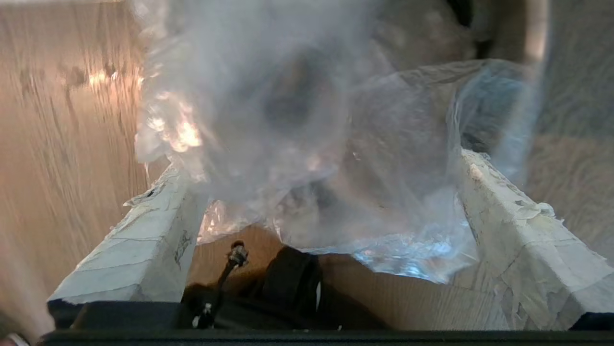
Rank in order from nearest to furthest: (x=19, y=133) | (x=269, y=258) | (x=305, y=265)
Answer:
(x=305, y=265), (x=269, y=258), (x=19, y=133)

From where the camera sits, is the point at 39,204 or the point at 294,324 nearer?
the point at 294,324

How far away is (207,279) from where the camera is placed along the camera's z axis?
0.692 meters

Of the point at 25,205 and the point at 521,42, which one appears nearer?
the point at 521,42

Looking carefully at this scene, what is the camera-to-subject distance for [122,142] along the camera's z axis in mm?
651

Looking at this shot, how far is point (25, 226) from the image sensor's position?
89.7cm

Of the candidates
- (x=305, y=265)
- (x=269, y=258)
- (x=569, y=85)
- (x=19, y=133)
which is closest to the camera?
(x=569, y=85)

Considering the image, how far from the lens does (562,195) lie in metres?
0.400

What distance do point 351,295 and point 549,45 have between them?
473mm

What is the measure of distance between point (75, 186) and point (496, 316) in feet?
3.058

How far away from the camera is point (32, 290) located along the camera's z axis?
3.283ft

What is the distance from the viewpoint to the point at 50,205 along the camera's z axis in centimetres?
81.9

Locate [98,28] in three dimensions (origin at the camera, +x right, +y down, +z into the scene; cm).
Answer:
(-39.1, -27.4, 57.7)

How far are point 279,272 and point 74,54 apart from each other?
596 millimetres

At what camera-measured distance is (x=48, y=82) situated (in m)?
0.670

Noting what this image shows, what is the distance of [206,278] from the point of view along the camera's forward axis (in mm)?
693

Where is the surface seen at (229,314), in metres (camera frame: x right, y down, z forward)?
(-0.097, 0.176, 0.389)

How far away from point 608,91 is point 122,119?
778mm

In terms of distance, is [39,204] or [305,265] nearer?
[305,265]

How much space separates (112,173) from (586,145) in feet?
2.778

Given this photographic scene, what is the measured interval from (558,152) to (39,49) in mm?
950

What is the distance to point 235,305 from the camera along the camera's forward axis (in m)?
0.403

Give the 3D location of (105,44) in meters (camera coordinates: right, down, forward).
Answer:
(-0.381, -0.246, 0.583)
